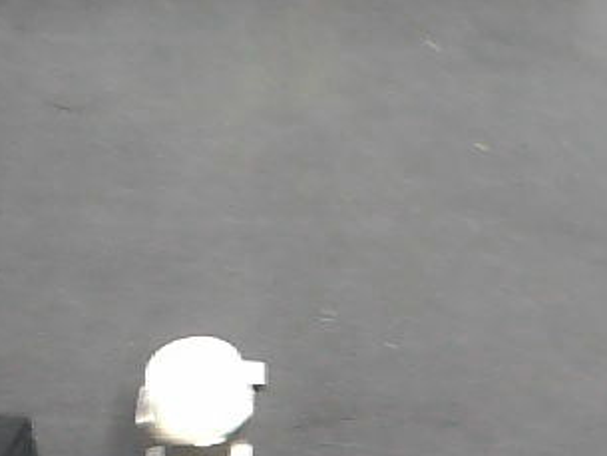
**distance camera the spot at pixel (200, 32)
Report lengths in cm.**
71.4

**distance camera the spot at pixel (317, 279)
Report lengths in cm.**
54.0

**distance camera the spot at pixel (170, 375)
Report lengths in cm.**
39.0

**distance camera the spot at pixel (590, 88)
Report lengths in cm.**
69.9

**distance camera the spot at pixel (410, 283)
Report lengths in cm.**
54.4

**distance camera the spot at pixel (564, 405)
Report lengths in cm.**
48.8

